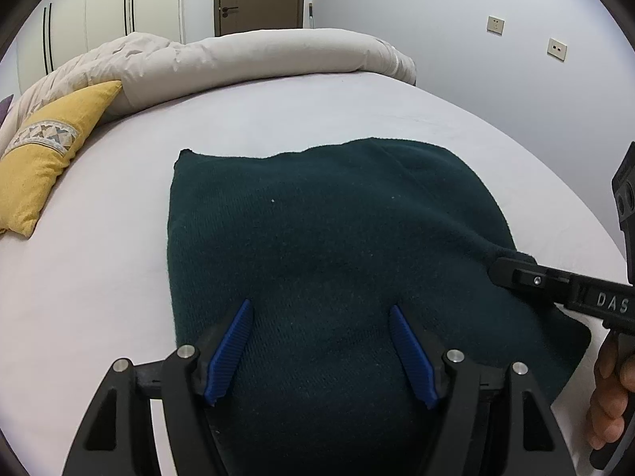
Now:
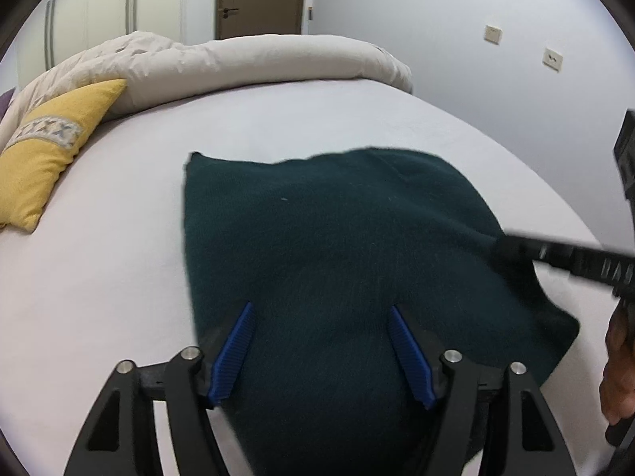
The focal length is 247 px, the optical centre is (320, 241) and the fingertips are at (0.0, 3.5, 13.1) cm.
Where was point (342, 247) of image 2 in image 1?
[338, 248]
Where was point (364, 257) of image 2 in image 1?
[364, 259]
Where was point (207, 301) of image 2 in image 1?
[199, 303]
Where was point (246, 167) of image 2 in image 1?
[239, 164]
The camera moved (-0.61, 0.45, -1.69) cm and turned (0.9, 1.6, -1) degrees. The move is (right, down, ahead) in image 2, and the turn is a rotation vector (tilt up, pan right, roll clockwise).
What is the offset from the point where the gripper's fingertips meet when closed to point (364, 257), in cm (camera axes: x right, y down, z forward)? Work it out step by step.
In image 1: (364, 259)
Lens distortion: small
Corrected for the turn = (364, 259) rotated by (-0.9, -1.6, 1) degrees = (357, 264)
Parallax in x = 357 - 364 = -7 px, too small to triangulate
Depth by eye ≈ 15.6 cm
Right of the camera = (x - centre x) * depth / focal length = (364 - 320) * 15.6 / 247 = 2.8 cm
Down from the camera = (y - centre y) * depth / focal length = (257 - 241) * 15.6 / 247 = 1.0 cm
Offset = (right, down, depth) - fingertips = (2.8, 1.0, 15.6) - (0.0, 3.5, 13.1) = (2.8, -2.5, 2.5) cm
Between the fingers? no
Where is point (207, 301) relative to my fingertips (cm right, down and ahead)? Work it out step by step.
In image 1: (199, 303)
Lens distortion: too large to triangulate
Depth by eye ≈ 14.3 cm
Right of the camera ≈ -7.2 cm
Down from the camera ≈ 3.9 cm
Offset = (right, down, depth) - fingertips = (-7.2, 3.9, 14.3) - (0.0, 3.5, 13.1) = (-7.2, 0.4, 1.2) cm
Between the fingers? no
